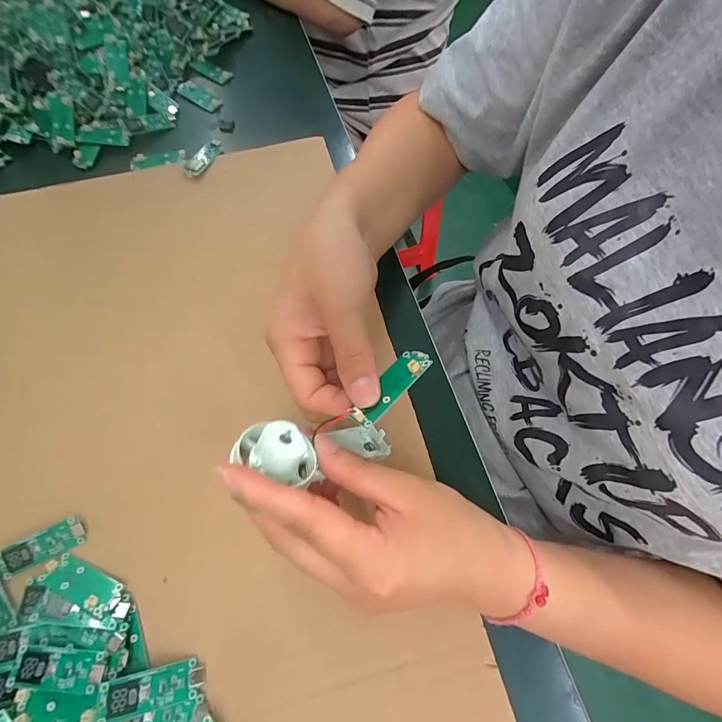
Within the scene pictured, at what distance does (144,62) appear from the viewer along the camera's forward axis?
397 millimetres

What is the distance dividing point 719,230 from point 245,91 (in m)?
0.457

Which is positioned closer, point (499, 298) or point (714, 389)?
point (714, 389)

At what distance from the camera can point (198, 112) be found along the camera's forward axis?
40.2 centimetres

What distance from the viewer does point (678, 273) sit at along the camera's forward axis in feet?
0.557

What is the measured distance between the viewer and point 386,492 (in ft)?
0.597

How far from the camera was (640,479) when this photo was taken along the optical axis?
0.659 ft

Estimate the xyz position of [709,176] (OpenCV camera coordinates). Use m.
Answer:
(0.142, -0.075, 0.156)

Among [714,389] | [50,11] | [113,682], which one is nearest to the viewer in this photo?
[714,389]

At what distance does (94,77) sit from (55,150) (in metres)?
0.083

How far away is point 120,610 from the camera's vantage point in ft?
0.756

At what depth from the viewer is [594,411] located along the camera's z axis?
0.728 ft

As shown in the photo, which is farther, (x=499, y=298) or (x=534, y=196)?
(x=499, y=298)

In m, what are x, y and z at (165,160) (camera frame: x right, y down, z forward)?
(-0.189, -0.194, 0.372)

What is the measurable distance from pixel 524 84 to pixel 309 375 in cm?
22.8

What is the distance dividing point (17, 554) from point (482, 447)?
0.347 m

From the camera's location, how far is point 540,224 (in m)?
0.224

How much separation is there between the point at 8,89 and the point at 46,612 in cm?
44.8

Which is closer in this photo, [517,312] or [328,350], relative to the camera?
[328,350]

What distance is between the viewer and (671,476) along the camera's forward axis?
0.184 metres

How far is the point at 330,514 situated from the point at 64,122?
1.479 ft

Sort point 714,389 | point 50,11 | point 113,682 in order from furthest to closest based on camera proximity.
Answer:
point 50,11 → point 113,682 → point 714,389

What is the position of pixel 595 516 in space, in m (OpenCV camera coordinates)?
(0.164, 0.109, 0.270)
